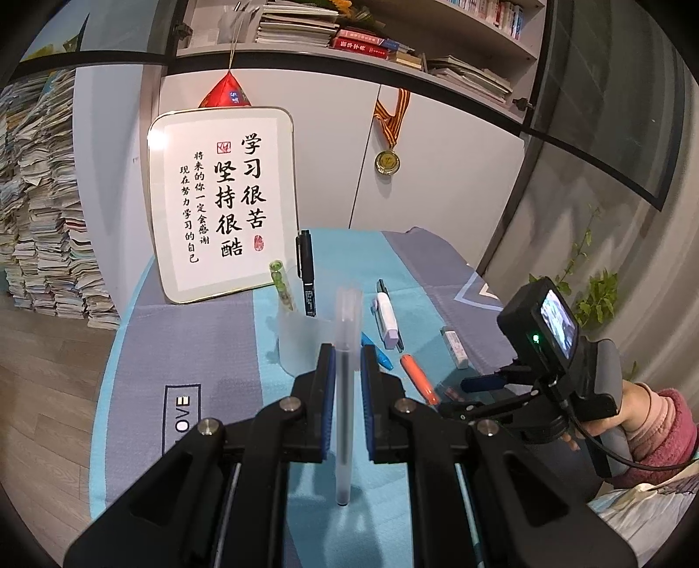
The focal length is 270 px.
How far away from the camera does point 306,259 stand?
23.4cm

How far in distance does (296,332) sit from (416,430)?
15.7 centimetres

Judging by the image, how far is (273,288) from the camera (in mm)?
350

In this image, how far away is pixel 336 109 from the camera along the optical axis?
521mm

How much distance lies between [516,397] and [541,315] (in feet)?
0.267

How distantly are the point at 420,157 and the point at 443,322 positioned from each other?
48.4cm

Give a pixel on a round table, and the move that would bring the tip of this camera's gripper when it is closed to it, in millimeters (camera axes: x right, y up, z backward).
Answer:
[209, 349], offset (-151, -34, -123)

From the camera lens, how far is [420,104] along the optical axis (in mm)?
543

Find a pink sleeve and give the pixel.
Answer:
(668, 428)

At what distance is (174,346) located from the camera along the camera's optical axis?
0.242 metres

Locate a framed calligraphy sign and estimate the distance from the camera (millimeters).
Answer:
[223,205], 290 millimeters

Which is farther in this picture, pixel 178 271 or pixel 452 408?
pixel 178 271

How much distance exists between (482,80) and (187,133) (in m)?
0.866

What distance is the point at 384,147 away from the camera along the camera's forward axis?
606mm

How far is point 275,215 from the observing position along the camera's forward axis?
13.03 inches

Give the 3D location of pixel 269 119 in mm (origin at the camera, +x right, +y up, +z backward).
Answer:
(-107, 217, -291)

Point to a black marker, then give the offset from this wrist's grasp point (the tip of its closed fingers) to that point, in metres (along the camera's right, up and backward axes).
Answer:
(305, 271), offset (-0.040, 0.047, -0.104)

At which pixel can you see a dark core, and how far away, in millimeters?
(344, 393), 122 millimeters

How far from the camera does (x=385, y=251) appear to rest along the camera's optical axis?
0.484 m

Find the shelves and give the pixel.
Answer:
[451, 36]

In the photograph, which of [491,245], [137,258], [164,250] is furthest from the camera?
[491,245]

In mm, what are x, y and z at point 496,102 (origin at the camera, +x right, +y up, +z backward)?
(491, 620, -648)

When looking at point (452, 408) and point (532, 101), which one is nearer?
point (452, 408)
